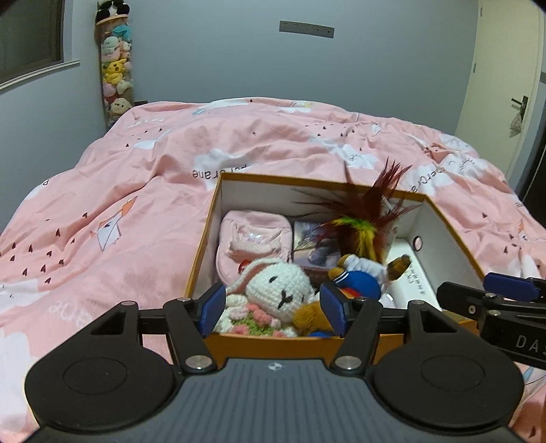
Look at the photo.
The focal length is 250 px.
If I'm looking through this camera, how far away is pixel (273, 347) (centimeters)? About 14.6 centimeters from the camera.
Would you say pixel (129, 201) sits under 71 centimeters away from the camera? Yes.
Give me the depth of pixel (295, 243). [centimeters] Estimated at 30.3 centimeters.
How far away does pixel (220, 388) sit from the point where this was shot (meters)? About 0.050 meters from the camera.
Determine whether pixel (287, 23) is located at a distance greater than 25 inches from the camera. Yes.
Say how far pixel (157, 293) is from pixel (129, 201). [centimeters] About 26.9 centimeters apart.
